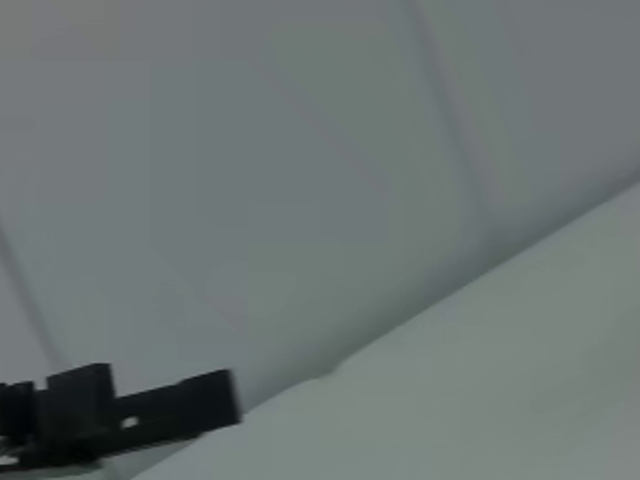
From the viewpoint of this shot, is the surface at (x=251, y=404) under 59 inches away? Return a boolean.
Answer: true
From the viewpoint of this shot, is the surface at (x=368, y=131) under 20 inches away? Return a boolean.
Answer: false
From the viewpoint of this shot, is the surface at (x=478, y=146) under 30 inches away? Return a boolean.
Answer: false
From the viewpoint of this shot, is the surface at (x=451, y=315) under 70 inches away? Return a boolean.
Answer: true
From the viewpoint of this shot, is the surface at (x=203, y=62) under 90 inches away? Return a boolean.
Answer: true
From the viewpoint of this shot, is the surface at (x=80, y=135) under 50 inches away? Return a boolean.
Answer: true
